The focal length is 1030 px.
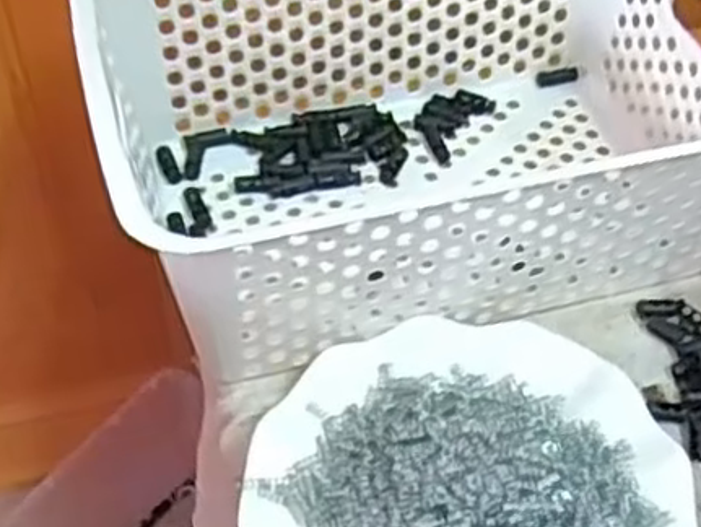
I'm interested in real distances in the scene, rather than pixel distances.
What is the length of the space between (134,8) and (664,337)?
309 millimetres

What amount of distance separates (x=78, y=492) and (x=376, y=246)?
608 mm

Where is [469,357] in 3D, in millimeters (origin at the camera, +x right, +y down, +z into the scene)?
(55, 43, 476)

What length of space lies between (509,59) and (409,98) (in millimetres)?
67

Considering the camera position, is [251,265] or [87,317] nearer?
[251,265]

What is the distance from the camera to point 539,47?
616 millimetres

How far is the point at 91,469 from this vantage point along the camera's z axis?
0.936m

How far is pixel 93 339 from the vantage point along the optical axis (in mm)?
850

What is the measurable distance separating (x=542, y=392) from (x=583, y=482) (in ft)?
0.211

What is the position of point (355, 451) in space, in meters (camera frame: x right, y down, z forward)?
(0.002, 0.079, 0.434)

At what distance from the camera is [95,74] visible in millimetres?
460

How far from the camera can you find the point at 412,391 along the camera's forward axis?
46.1 cm

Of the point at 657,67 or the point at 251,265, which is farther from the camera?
the point at 657,67

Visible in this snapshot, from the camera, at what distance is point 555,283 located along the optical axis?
49.6 cm

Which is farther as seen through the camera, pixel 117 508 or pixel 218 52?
pixel 117 508

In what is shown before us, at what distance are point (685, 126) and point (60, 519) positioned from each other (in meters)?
0.657

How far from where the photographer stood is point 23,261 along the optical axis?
77.6cm

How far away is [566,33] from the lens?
0.614m

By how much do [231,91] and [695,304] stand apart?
0.273 m

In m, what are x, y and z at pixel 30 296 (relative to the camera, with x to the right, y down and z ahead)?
(-0.243, 0.026, 0.804)

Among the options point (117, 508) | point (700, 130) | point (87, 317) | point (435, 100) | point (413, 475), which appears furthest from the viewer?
point (117, 508)

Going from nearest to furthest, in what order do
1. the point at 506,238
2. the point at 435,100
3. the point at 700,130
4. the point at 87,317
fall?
1. the point at 506,238
2. the point at 700,130
3. the point at 435,100
4. the point at 87,317

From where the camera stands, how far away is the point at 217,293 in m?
0.429
